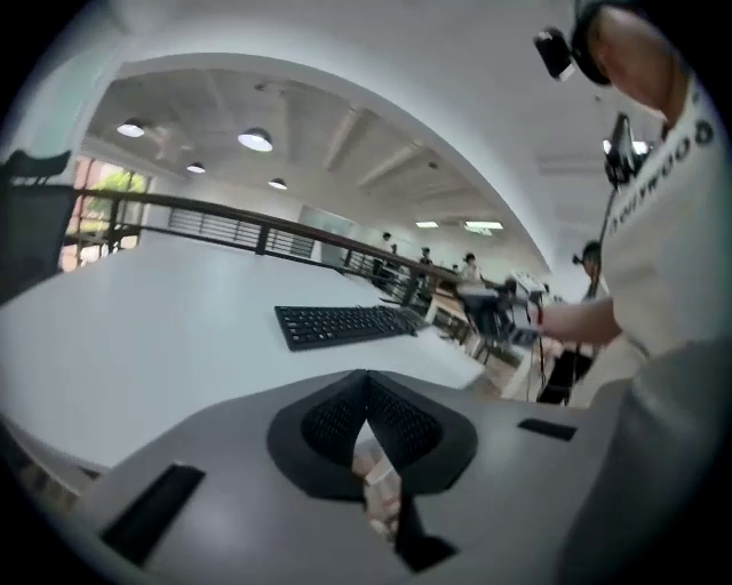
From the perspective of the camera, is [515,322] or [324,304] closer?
[515,322]

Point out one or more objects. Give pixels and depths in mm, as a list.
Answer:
- keyboard (342, 322): 349 mm

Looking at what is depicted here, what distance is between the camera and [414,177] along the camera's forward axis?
4107 millimetres

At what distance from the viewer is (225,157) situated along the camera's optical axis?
3590 millimetres

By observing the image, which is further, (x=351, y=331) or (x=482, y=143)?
(x=482, y=143)

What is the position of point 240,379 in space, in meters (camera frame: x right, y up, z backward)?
(-0.138, -0.102, -0.153)

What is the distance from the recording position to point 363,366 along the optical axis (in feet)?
0.818

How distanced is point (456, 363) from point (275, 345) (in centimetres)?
36.5

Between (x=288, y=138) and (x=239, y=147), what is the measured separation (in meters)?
1.697

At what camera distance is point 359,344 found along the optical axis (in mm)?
312

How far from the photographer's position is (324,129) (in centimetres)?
310.9

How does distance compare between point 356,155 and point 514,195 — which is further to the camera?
point 356,155

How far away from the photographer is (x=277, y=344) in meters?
0.237

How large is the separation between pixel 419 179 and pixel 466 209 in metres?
1.683

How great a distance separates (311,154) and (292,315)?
5.791m

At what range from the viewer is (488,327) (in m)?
0.311

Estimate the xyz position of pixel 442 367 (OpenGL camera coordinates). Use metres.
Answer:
(0.152, -0.160, -0.311)

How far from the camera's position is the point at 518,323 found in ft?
0.888
